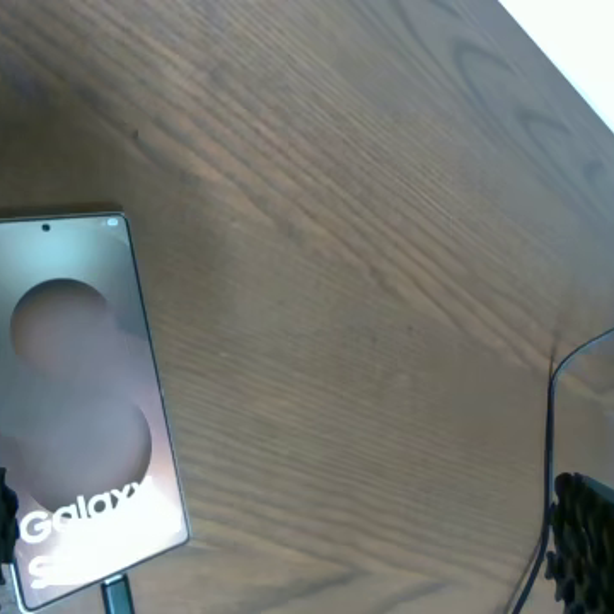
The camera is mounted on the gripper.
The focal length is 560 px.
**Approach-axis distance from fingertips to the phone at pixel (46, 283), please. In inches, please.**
I'd say 5.9 inches.

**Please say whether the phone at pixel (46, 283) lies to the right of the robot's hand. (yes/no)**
no

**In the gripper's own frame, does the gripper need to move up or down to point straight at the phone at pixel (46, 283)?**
It's down in the gripper's frame.

